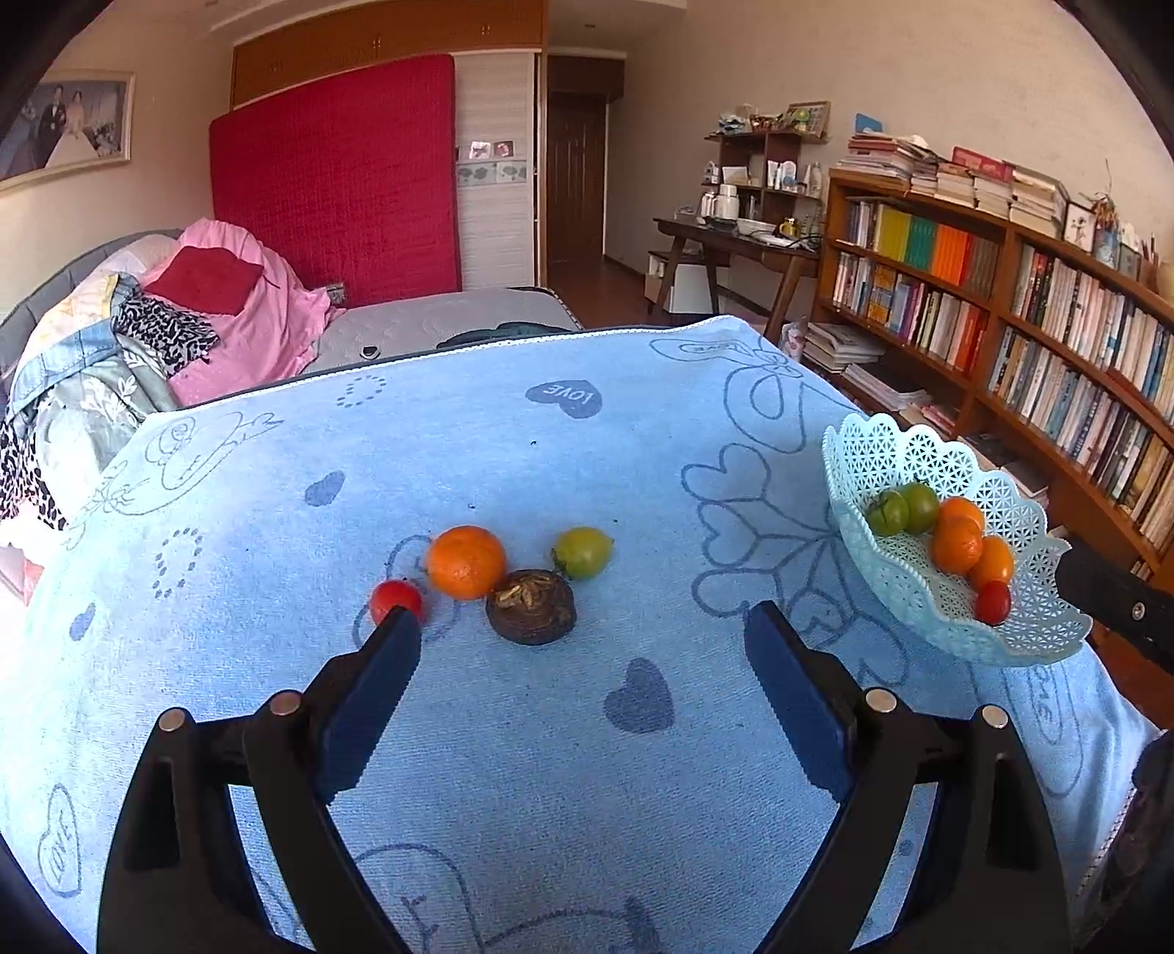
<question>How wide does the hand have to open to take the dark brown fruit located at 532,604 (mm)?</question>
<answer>Just about 40 mm.</answer>
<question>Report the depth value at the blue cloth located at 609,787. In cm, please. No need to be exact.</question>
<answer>That's 15 cm.</answer>
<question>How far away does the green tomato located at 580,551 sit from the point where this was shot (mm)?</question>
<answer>About 225 mm.</answer>
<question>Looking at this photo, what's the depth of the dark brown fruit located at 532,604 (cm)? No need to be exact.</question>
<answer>Around 20 cm.</answer>
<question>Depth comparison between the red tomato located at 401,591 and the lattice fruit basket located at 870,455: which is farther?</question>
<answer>The lattice fruit basket is further.</answer>
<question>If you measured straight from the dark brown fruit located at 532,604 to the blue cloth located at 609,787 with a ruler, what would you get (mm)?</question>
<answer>About 87 mm.</answer>
